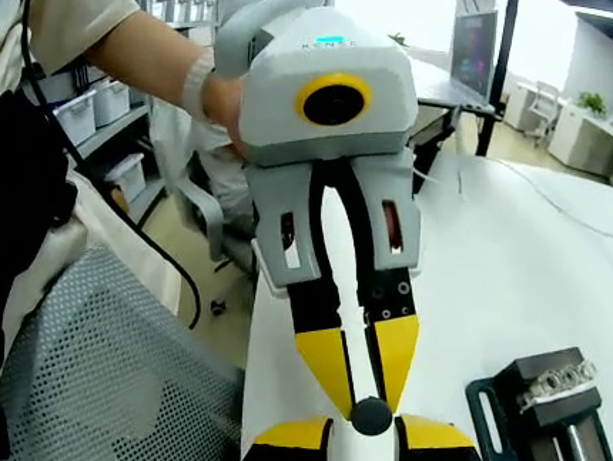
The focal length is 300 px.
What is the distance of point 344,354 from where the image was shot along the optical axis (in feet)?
0.395

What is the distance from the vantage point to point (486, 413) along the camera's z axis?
17.8 centimetres

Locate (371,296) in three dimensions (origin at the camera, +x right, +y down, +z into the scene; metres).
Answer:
(0.029, 0.029, 0.130)

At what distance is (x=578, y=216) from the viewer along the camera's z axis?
1.368 feet

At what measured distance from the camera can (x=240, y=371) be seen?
240 mm

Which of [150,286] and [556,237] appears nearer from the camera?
[150,286]

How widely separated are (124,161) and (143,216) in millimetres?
385

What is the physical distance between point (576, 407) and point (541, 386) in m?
0.041

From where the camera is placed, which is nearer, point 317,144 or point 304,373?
point 317,144

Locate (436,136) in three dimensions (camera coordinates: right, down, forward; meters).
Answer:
(0.182, -0.142, 0.395)

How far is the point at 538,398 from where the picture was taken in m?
0.141

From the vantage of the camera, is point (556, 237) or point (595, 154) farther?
point (595, 154)

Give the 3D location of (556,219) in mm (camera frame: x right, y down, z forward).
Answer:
(437, -39, 403)

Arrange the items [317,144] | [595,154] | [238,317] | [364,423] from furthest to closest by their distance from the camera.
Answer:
[595,154]
[238,317]
[317,144]
[364,423]

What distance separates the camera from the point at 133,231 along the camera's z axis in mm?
222

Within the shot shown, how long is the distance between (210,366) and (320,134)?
0.188 meters

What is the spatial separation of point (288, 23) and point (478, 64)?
0.753 metres

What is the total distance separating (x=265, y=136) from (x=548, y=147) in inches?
178.63

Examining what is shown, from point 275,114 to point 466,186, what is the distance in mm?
471

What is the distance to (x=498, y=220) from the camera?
392 mm

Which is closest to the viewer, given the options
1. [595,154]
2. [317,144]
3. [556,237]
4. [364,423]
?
[364,423]

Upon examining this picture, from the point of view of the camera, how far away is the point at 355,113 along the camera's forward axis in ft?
0.358

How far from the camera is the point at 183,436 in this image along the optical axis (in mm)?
166
